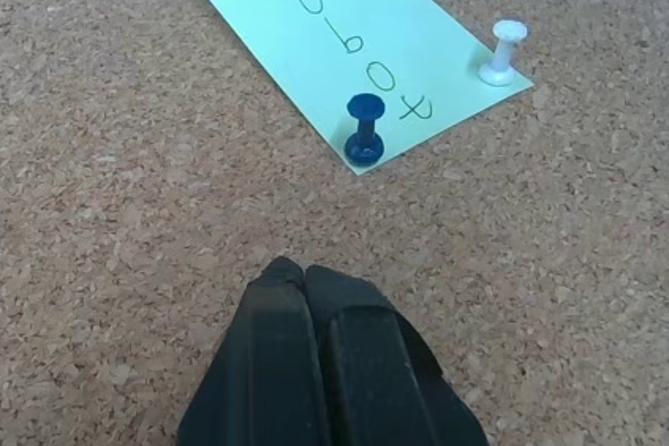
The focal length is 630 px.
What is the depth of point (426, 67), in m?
0.14
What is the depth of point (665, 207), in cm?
12.1
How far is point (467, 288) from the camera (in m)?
0.11
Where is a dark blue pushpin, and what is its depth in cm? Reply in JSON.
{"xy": [366, 130], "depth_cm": 12.0}
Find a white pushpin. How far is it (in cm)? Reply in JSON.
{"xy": [505, 51], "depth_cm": 13.4}
